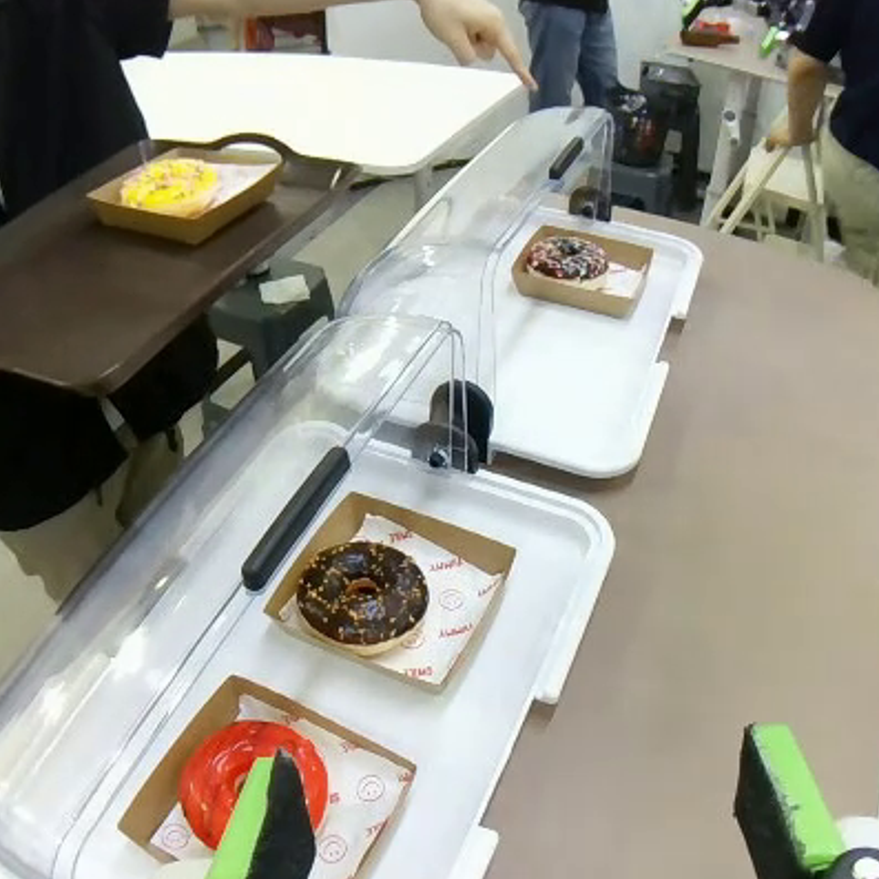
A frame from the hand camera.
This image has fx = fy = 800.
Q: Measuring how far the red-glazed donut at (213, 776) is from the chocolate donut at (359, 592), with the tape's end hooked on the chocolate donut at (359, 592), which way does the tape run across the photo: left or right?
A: left
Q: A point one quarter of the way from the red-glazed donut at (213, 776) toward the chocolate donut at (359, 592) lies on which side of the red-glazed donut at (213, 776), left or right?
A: right
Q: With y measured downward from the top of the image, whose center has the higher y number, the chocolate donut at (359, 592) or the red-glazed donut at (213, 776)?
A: the red-glazed donut
